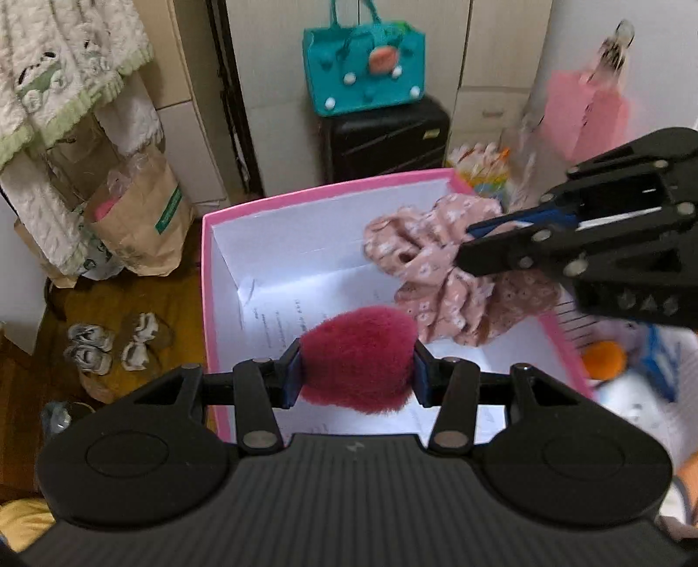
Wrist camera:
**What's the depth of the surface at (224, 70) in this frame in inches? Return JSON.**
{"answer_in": 36.2}

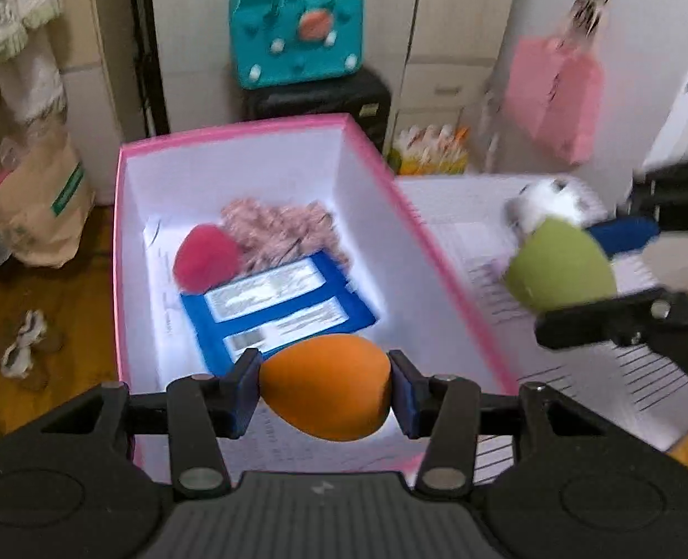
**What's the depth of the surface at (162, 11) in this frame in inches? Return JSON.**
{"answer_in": 30.1}

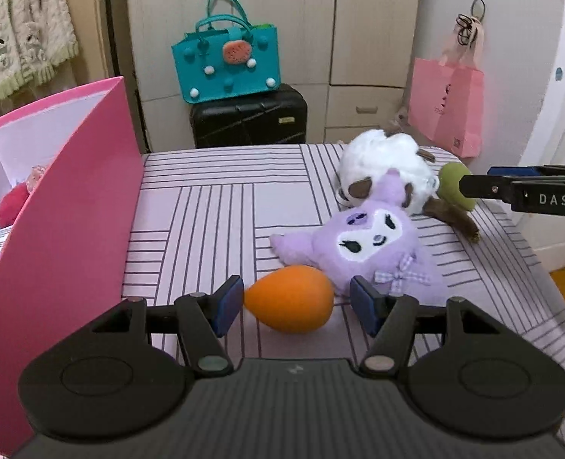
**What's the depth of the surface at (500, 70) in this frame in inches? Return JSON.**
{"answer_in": 19.9}

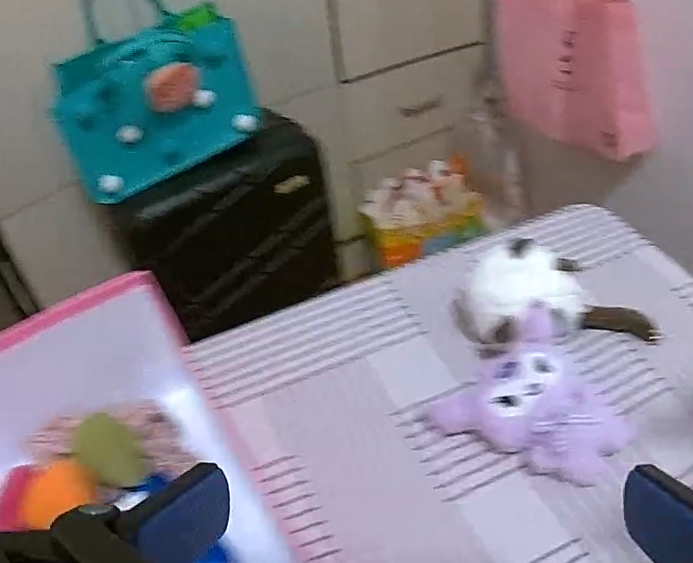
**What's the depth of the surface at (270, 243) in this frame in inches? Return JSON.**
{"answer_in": 41.9}

